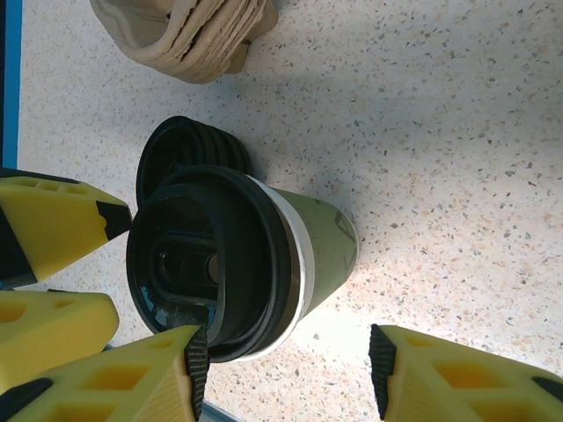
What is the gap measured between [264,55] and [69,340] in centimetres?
24.5

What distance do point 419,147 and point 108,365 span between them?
0.670ft

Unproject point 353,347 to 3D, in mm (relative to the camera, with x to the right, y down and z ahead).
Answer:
(50, 94, 242)

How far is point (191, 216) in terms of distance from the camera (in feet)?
0.483

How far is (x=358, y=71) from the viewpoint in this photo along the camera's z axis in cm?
23.6

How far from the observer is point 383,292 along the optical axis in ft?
0.755

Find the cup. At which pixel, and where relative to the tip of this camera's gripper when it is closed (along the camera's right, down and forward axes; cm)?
(325,247), offset (2.0, -1.8, 7.7)

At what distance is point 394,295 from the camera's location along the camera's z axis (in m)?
0.227

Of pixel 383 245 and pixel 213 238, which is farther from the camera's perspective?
pixel 383 245

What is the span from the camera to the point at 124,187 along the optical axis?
37.5cm

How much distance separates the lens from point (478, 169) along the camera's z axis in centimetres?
20.0

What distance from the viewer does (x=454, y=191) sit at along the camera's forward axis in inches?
8.13

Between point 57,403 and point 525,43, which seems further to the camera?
point 525,43

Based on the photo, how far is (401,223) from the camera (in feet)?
0.733

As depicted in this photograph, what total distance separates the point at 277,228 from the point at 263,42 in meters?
0.200

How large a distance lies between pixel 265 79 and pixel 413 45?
113 millimetres

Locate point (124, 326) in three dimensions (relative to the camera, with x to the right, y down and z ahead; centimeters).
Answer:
(-17.7, 12.5, 38.2)

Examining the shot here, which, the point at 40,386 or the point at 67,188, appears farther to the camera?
the point at 67,188
